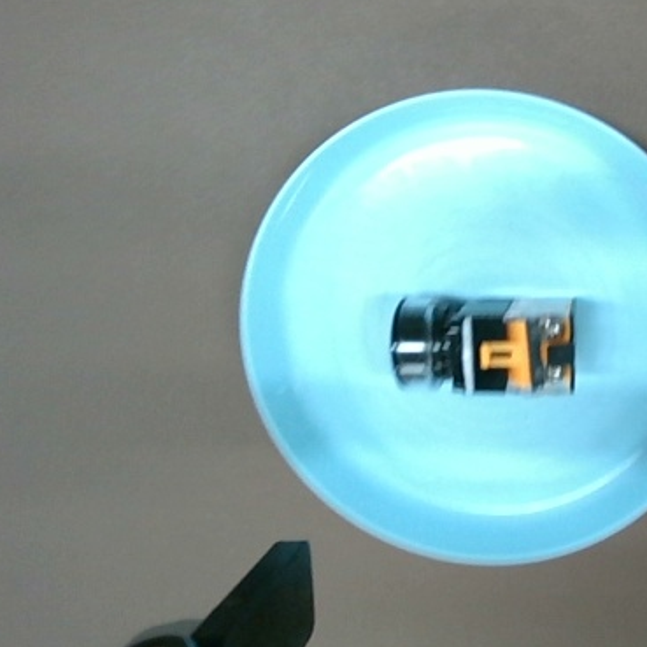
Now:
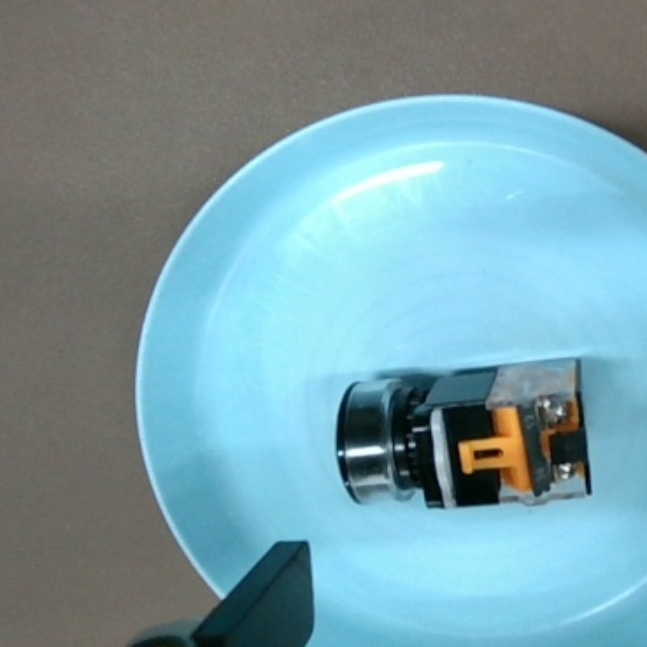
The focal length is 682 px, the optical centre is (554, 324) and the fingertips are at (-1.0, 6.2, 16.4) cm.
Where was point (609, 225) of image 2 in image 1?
[609, 200]
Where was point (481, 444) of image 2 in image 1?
[497, 347]
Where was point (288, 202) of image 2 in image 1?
[371, 157]
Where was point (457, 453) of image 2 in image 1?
[478, 352]
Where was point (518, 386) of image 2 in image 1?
[528, 310]
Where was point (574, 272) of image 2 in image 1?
[578, 232]
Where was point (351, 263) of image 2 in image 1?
[412, 208]
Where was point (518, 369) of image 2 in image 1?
[529, 300]
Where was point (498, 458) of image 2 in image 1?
[508, 359]
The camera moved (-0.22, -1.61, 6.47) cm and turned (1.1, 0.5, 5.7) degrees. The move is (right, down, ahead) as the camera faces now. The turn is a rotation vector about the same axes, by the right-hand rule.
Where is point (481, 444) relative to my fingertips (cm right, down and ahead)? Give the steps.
Match in image 1: (497, 347)
Lens distortion: small
Corrected for the turn = (497, 347) rotated by (-1.1, -0.5, -5.7) degrees = (494, 366)
Parallax in y = 366 − 444 = -78 px
Pixels from centre = 366 − 324 = 42 px
Depth = (focal length × move down − pixels from centre × move ahead) ÷ parallax = (682 × (-1.61) − 42 × 6.47) ÷ (-78) = (-1098.02 − 271.74) ÷ (-78) = -1369.76 ÷ (-78) = 17.6 cm
Right of the camera = (x − centre x) × depth ÷ focal length = (481 − 554) × 17.6 ÷ 682 = -1.9 cm
Down from the camera = (y − centre y) × depth ÷ focal length = (444 − 324) × 17.6 ÷ 682 = 3.1 cm
Offset = (right, down, depth) − fingertips = (-1.9, 3.1, 17.6) − (-1.0, 6.2, 16.4) = (-0.9, -3.1, 1.2) cm
Between the fingers? no
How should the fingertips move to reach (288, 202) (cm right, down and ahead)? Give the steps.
Match in image 1: (371, 157)
Lens distortion: small
Corrected for the turn = (371, 157) rotated by (-1.1, -0.5, -5.7) degrees = (350, 190)
Parallax in x = 350 − 288 = 62 px
Pixels from centre = 350 − 554 = -204 px
Depth = (focal length × move right − pixels from centre × move ahead) ÷ parallax = (682 × (-0.22) − (-204) × 6.47) ÷ 62 = (-150.04 − (-1319.88)) ÷ 62 = 1169.84 ÷ 62 = 18.9 cm
Right of the camera = (x − centre x) × depth ÷ focal length = (288 − 554) × 18.9 ÷ 682 = -7.4 cm
Down from the camera = (y − centre y) × depth ÷ focal length = (202 − 324) × 18.9 ÷ 682 = -3.4 cm
Offset = (right, down, depth) − fingertips = (-7.4, -3.4, 18.9) − (-1.0, 6.2, 16.4) = (-6.4, -9.6, 2.5) cm
Between the fingers? no
